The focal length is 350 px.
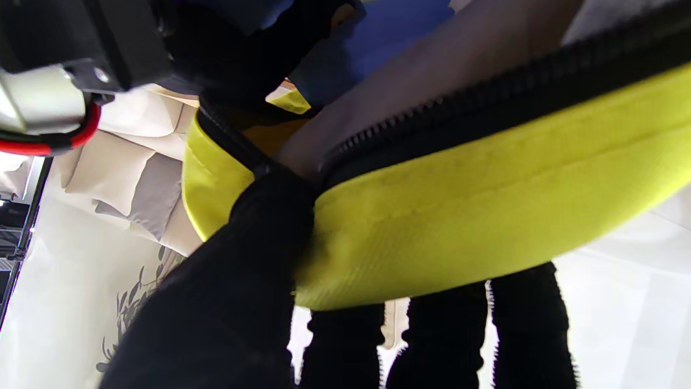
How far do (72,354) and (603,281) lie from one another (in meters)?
1.075

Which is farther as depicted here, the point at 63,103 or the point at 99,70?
the point at 63,103

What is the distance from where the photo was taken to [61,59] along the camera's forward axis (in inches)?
3.92

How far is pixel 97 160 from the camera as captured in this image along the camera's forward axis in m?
0.953

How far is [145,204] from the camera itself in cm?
88.1

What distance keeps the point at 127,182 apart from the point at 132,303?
0.312 metres

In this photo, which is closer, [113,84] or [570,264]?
[113,84]

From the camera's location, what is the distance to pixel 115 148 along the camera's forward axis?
0.944 meters

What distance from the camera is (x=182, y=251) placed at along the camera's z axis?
30.98 inches

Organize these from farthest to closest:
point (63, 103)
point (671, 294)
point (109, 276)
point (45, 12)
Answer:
point (109, 276) → point (671, 294) → point (63, 103) → point (45, 12)

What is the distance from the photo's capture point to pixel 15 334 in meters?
0.871

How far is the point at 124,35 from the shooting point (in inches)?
3.89

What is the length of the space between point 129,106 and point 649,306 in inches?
45.15

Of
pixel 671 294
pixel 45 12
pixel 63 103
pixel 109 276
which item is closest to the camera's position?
pixel 45 12

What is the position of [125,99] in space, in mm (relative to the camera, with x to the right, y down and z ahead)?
(-586, -251, 954)

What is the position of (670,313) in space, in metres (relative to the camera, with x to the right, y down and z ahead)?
(0.409, 0.150, 0.429)

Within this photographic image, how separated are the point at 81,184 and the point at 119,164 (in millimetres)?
129

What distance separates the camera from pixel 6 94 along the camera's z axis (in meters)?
0.106

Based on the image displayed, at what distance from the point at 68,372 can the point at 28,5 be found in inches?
39.75

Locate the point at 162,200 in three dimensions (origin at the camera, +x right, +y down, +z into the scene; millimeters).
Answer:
(-445, 16, 862)

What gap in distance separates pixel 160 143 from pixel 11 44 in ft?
2.912

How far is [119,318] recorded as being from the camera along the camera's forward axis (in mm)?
791

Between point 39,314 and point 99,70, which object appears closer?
point 99,70
